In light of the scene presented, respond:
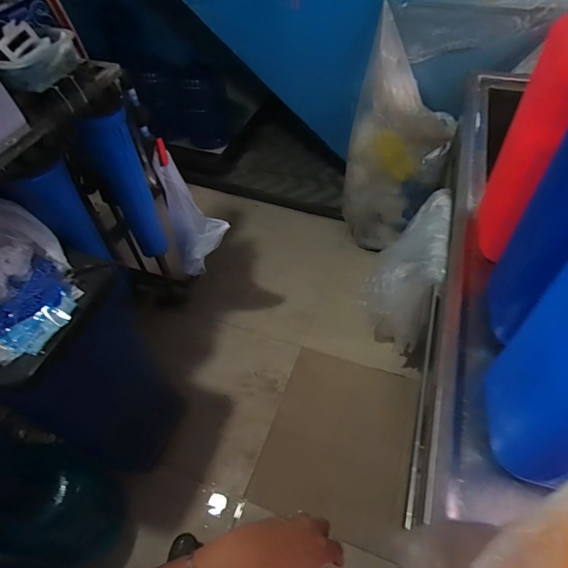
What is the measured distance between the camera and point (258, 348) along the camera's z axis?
5.225ft

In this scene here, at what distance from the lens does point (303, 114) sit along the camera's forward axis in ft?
6.296

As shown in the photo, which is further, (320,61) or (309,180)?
(309,180)

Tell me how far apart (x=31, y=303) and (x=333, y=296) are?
1.100 metres

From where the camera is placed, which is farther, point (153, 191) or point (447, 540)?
point (153, 191)

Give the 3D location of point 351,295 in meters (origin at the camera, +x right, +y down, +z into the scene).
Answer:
(0.280, 0.048, 1.627)

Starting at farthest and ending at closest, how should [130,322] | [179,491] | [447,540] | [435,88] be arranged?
1. [130,322]
2. [435,88]
3. [179,491]
4. [447,540]

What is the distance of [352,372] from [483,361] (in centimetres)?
102.0

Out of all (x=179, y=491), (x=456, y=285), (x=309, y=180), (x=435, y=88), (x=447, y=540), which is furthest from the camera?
(x=309, y=180)

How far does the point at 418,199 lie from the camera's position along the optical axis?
1.519 m

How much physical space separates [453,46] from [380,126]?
347 mm

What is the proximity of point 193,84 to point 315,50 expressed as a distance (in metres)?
0.738

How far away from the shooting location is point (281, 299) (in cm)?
172.5

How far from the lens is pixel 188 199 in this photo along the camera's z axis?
1.398 m

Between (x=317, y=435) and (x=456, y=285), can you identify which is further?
(x=317, y=435)

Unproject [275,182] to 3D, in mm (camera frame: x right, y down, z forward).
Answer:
(-53, -594, 2299)

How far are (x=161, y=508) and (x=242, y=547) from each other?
43.15 inches

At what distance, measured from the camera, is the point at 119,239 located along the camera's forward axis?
6.448ft

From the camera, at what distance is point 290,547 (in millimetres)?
378

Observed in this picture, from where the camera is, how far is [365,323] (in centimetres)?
162.5

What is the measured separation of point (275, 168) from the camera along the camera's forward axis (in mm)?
2316

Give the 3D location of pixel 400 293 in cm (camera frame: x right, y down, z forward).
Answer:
(38.3, 3.2, 129.4)

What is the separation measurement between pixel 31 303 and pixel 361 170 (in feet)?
4.133
